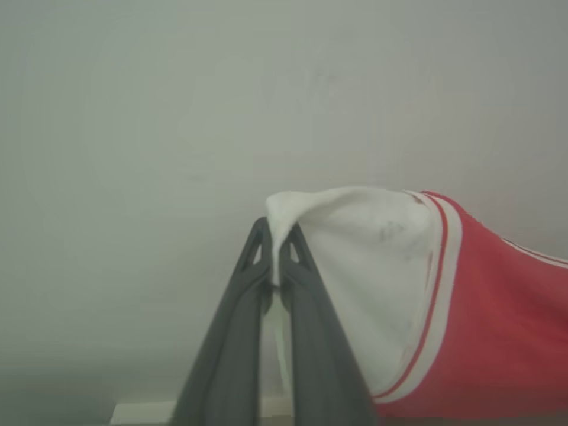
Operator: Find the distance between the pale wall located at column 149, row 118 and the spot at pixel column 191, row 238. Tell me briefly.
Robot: Straight line: 125mm.
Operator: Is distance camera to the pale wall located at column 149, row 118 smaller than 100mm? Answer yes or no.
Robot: No
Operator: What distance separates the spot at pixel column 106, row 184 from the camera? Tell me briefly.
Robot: Somewhere near 276mm.
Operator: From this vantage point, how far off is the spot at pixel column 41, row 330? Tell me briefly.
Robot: Around 343mm.
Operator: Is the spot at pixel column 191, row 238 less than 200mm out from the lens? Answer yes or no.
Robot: No
